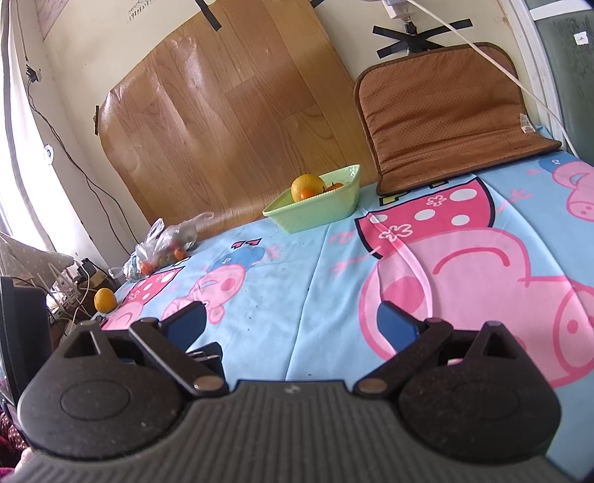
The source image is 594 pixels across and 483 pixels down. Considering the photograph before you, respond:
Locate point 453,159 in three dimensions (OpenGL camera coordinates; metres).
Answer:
(0.290, 0.141, -0.417)

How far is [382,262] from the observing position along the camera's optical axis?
0.929ft

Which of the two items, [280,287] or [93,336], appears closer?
[93,336]

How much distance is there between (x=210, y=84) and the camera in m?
0.55

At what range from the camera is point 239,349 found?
0.27 m

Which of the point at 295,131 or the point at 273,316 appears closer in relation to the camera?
the point at 273,316

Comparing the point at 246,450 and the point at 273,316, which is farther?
the point at 273,316

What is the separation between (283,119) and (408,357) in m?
0.57

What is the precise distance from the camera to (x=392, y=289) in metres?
0.24

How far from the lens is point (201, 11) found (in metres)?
0.46

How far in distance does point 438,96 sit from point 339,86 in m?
0.20

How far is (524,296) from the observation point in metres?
0.15

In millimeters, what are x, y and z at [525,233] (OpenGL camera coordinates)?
(229, 6, -198)

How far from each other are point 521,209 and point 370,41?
428 millimetres

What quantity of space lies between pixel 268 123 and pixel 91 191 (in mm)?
700

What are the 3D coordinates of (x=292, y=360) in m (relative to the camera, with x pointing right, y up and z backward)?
(0.002, -0.106, -0.226)

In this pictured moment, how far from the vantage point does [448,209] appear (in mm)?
306

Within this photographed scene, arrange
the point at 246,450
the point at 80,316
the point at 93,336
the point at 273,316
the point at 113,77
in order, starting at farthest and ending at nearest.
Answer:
the point at 80,316 > the point at 113,77 > the point at 273,316 > the point at 93,336 > the point at 246,450

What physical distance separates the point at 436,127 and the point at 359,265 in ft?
1.22

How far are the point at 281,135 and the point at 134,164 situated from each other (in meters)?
0.48

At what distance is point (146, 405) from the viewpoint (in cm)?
4.5

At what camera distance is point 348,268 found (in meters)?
0.30

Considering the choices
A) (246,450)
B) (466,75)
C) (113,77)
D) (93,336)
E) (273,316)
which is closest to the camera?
(246,450)
